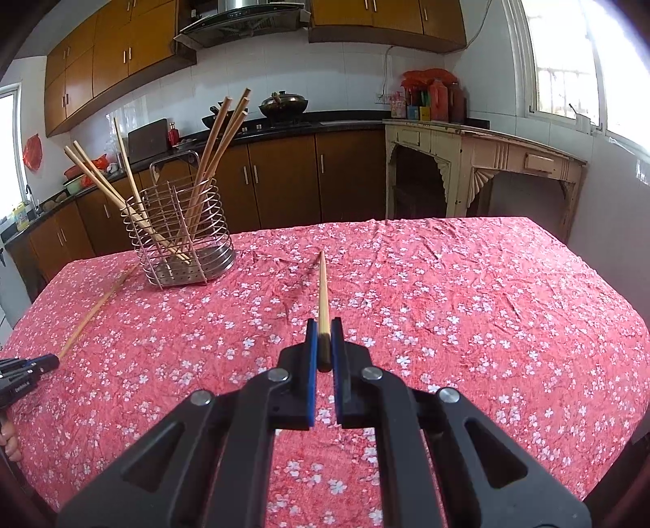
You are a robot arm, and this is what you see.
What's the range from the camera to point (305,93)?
1.53 metres
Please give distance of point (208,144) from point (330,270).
0.21 metres
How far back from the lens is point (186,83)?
1.33 metres
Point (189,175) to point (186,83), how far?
0.93 metres
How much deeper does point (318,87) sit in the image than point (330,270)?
1.19 metres
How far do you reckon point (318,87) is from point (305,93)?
0.11 metres
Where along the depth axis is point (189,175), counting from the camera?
1.24 metres
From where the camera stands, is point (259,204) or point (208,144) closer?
point (208,144)
